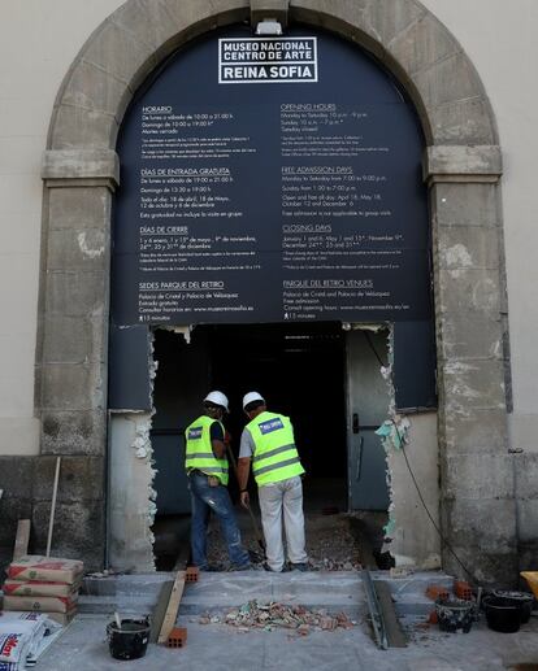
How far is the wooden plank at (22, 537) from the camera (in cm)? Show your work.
Opposite edges: (24, 519), (19, 559)
Actual span ≈ 37.4 cm
Apparent span = √((24 − 19)² + (559 − 519)²) = 40 px
Focal length ≈ 670 px
Depth = focal length × actual span ÷ apparent span = 670 × 37.4 ÷ 40 = 626.5 cm
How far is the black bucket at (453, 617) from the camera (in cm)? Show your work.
Opposite edges: (435, 612), (475, 612)
Actual span ≈ 32.1 cm
Apparent span = 475 − 435 = 40 px
Depth = focal length × actual span ÷ apparent span = 670 × 32.1 ÷ 40 = 537.7 cm
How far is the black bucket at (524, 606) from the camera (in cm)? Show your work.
Opposite edges: (496, 590), (527, 622)
Actual span ≈ 37.5 cm
Apparent span = √((527 − 496)² + (622 − 590)²) = 45 px
Depth = focal length × actual span ÷ apparent span = 670 × 37.5 ÷ 45 = 558.3 cm
